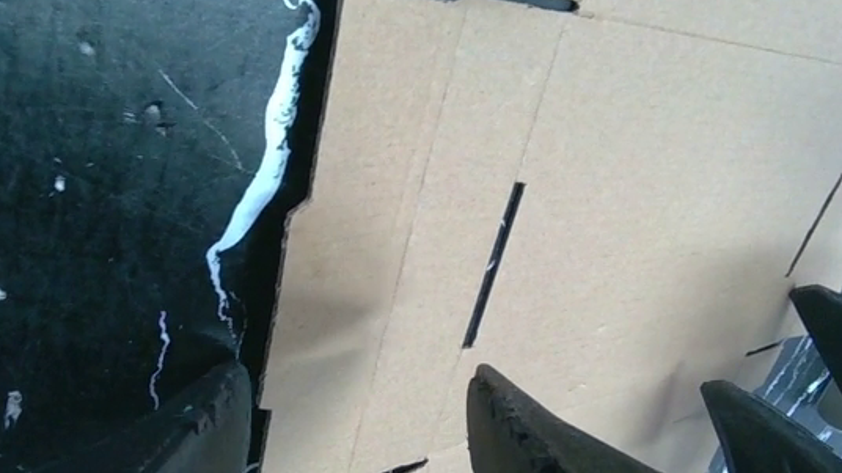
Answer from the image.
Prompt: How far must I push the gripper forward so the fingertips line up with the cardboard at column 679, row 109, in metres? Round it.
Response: around 0.08 metres

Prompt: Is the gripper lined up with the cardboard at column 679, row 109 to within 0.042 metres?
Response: no

